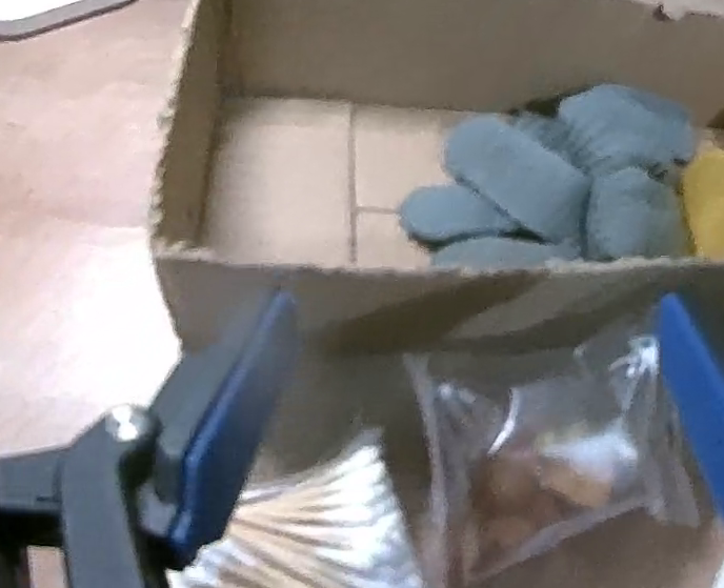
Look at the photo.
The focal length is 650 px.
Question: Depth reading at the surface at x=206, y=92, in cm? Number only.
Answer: 21.6

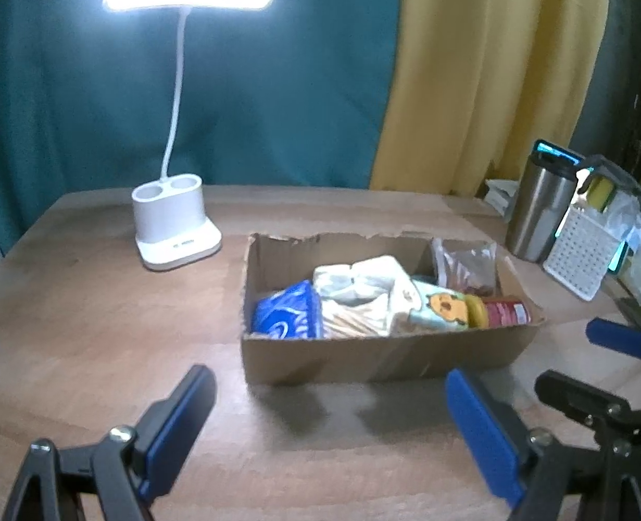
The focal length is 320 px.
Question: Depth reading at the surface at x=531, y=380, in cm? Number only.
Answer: 24.9

